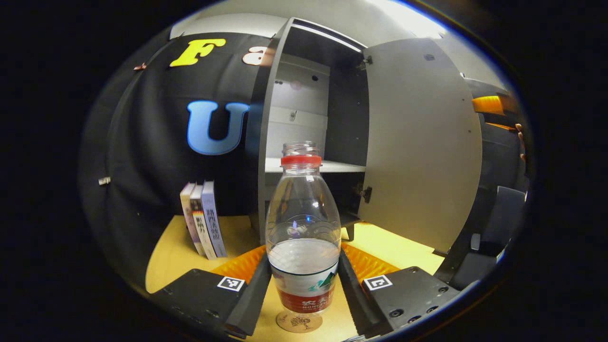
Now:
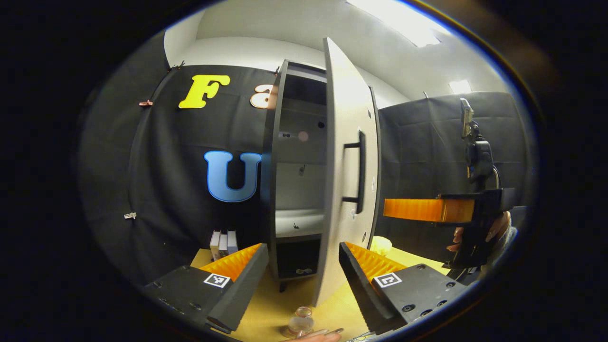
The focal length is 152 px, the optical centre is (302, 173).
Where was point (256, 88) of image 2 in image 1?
[250, 49]
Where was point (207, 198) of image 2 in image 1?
[187, 152]
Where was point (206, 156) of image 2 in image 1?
[189, 106]
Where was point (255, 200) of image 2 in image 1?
[238, 152]
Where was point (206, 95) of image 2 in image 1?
[199, 54]
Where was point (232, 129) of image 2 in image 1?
[221, 81]
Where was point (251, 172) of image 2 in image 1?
[237, 122]
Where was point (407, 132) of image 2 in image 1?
hidden
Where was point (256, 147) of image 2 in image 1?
[244, 97]
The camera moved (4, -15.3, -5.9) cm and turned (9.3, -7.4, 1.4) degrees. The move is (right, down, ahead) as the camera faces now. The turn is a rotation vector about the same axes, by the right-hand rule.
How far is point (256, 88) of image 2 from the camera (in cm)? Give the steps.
Match in image 1: (250, 49)
Lens distortion: too large to triangulate
Depth ≈ 84.1 cm
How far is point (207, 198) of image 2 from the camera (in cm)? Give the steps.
Match in image 1: (187, 152)
Lens distortion: too large to triangulate
Depth ≈ 69.2 cm
